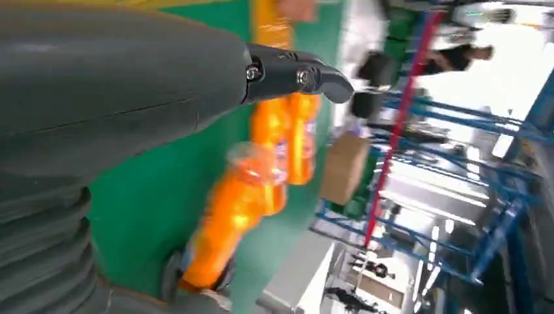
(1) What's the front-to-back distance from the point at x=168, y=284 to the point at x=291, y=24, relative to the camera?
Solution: about 11 centimeters
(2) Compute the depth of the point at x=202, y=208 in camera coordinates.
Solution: about 48 centimeters
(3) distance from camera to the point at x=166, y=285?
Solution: about 43 centimeters
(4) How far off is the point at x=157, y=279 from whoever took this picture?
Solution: about 44 centimeters
